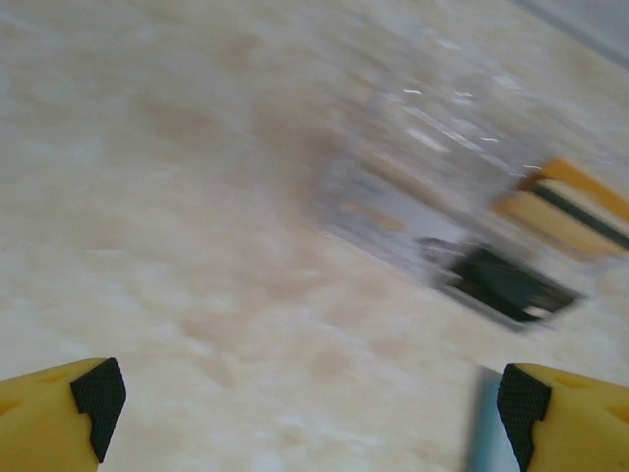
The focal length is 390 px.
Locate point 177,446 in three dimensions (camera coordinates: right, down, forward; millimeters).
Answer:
(-77, 123, 227)

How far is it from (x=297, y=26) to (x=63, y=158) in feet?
0.666

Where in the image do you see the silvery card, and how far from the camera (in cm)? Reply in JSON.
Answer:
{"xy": [392, 211], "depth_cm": 25.2}

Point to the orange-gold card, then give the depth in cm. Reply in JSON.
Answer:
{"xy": [570, 207], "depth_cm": 22.6}

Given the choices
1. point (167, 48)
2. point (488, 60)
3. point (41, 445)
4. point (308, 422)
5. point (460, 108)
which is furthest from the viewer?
point (488, 60)

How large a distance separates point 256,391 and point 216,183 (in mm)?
140

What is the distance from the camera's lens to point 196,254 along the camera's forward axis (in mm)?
253

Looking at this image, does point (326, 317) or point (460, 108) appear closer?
point (326, 317)

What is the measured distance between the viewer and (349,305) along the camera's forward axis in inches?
10.79

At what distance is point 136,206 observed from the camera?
24.9cm

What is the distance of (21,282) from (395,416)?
25.1 centimetres

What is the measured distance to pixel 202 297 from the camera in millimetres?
249

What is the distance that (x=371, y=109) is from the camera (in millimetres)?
314

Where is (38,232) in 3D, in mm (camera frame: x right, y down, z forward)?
(-162, -4, 231)

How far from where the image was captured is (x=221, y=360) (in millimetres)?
244

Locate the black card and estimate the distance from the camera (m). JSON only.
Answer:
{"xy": [506, 285], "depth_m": 0.265}

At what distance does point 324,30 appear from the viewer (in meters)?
0.318

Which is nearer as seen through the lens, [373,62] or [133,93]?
[133,93]

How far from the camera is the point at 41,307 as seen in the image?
8.78 inches

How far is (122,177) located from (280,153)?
0.357 feet
